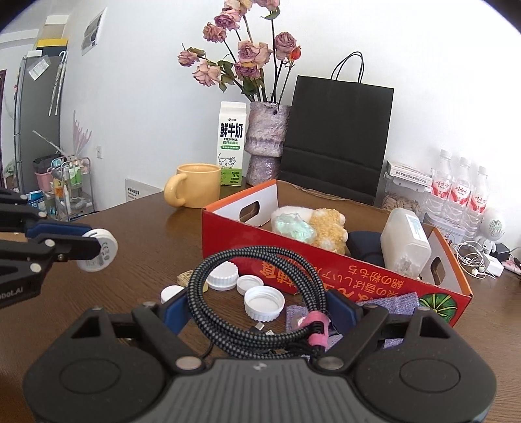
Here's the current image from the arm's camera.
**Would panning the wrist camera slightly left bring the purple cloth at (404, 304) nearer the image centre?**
no

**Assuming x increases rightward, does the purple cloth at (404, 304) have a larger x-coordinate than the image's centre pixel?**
yes

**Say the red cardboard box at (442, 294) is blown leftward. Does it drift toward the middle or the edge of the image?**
the middle

